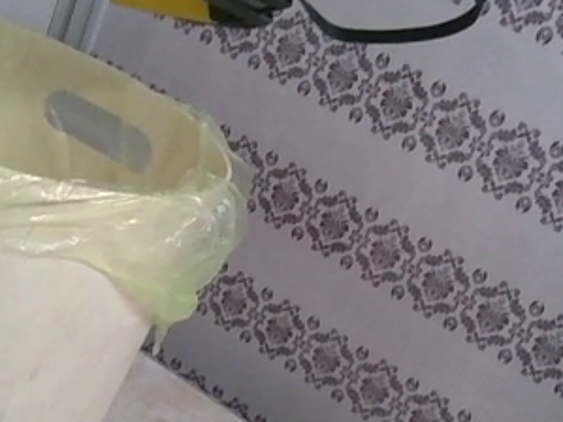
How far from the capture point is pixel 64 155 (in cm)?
51.6

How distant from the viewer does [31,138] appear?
0.516 m

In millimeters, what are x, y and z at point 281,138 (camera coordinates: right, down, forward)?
(-1, -72, 768)

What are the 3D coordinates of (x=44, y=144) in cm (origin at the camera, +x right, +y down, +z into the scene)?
(-16.6, -4.6, 51.6)

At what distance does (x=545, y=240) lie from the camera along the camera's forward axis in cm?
68.6

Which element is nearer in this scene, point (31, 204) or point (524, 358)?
point (31, 204)

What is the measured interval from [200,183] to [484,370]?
465 millimetres

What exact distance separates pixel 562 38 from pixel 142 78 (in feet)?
1.385

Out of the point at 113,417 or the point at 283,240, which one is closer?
the point at 113,417

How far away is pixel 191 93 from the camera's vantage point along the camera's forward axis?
79.9 cm

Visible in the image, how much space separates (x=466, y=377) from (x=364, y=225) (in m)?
0.181

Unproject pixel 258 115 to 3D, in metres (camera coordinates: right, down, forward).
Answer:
(-0.024, -0.096, 0.774)

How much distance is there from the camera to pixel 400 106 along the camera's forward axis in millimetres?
721

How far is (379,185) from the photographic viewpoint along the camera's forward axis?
2.416ft

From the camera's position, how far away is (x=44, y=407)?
346 millimetres

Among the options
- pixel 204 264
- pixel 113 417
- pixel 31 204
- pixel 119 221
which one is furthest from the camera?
pixel 113 417

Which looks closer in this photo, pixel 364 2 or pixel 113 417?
pixel 113 417

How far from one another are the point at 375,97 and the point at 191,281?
408 mm

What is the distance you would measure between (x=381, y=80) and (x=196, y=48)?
0.200 meters

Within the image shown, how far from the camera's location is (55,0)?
80.9 cm

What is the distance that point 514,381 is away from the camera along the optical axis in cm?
70.9

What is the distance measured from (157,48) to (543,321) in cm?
48.0

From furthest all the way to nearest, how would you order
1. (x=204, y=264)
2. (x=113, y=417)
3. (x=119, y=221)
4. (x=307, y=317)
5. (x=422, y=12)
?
(x=307, y=317), (x=422, y=12), (x=113, y=417), (x=204, y=264), (x=119, y=221)
